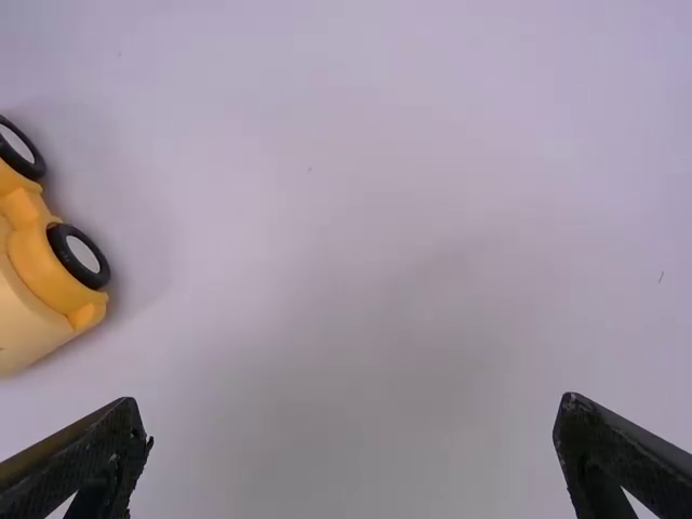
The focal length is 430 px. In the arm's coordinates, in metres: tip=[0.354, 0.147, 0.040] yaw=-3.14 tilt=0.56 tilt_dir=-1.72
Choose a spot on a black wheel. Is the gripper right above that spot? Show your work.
Black wheel: at (78, 253)
Spot straight below the gripper: (334, 370)
Offset right in the picture ≈ -0.090 m
Offset up in the picture ≈ 0.044 m
Picture right, in the arm's axes = (cos(yaw), sin(yaw)) = (cos(-3.14), sin(-3.14)) = (-1.000, -0.002)
Picture up, in the arm's axes = (-sin(yaw), cos(yaw)) = (0.002, -1.000)
Move = offset right · picture right + offset up · picture up = -0.090 · (-1.000, -0.002) + 0.044 · (0.002, -1.000) = (0.090, -0.044) m
Goal = tip + move = (0.354, 0.147) + (0.090, -0.044) = (0.444, 0.103) m
Length of the move = √(0.090² + (-0.044)²) = 0.100 m
Lined up (within 0.02 m)? 0.100 ≥ 0.02, so no
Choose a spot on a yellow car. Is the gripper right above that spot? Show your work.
Yellow car: at (54, 270)
Spot straight below the gripper: (334, 370)
Offset right in the picture ≈ -0.091 m
Offset up in the picture ≈ 0.037 m
Picture right, in the arm's axes = (cos(yaw), sin(yaw)) = (cos(-3.14), sin(-3.14)) = (-1.000, -0.002)
Picture up, in the arm's axes = (-sin(yaw), cos(yaw)) = (0.002, -1.000)
Move = offset right · picture right + offset up · picture up = -0.091 · (-1.000, -0.002) + 0.037 · (0.002, -1.000) = (0.091, -0.037) m
Goal = tip + move = (0.354, 0.147) + (0.091, -0.037) = (0.445, 0.110) m
Length of the move = √(0.091² + (-0.037)²) = 0.098 m
Lined up (within 0.02 m)? 0.098 ≥ 0.02, so no
